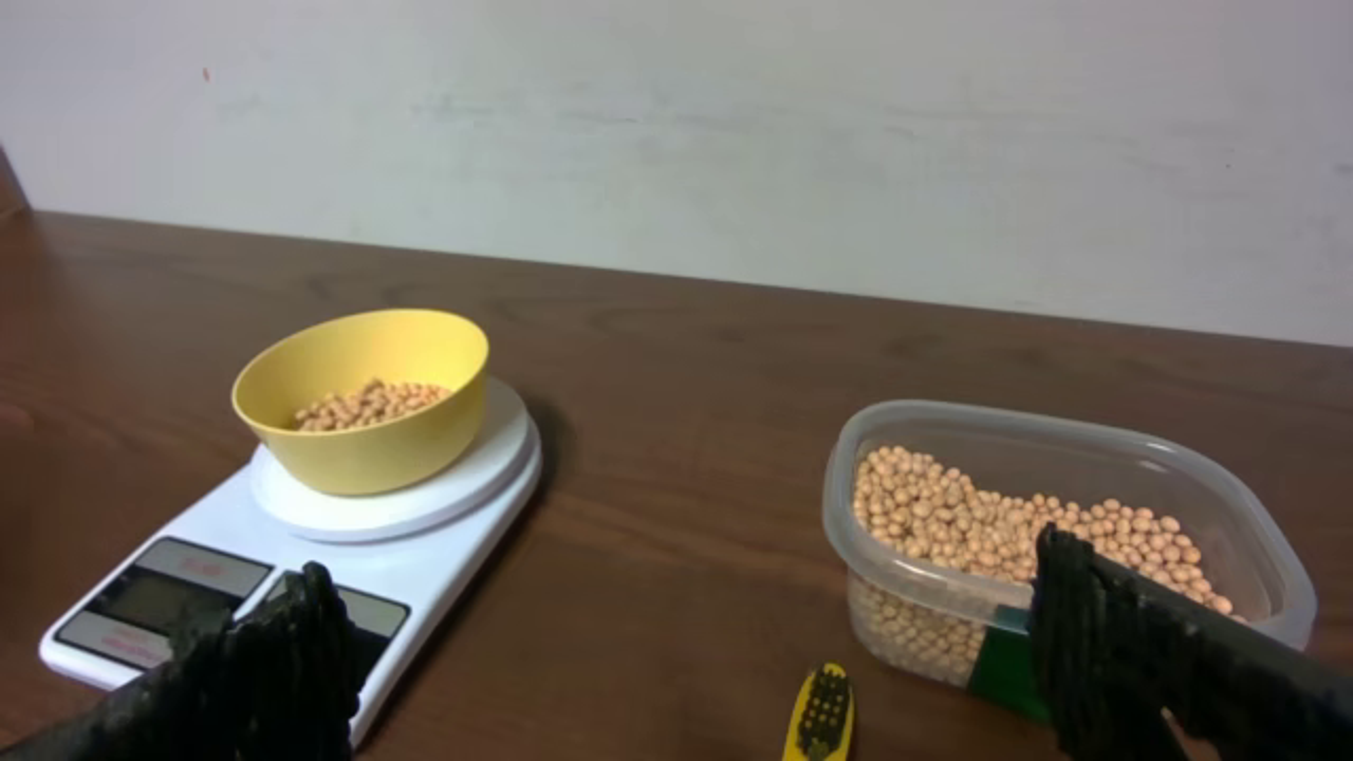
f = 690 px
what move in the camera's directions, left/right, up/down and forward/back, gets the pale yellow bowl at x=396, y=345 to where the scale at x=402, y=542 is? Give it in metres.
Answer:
right: 0.030 m / down: 0.094 m / back: 0.068 m
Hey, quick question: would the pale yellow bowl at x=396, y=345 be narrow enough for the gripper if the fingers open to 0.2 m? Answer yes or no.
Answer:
yes
